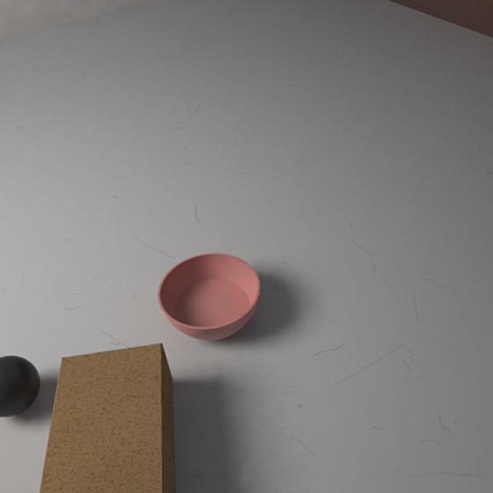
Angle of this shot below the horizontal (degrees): 43
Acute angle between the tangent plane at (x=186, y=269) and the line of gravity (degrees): 14
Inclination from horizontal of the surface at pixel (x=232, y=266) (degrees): 75
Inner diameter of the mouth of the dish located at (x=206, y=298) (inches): 3
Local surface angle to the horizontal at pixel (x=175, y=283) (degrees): 71
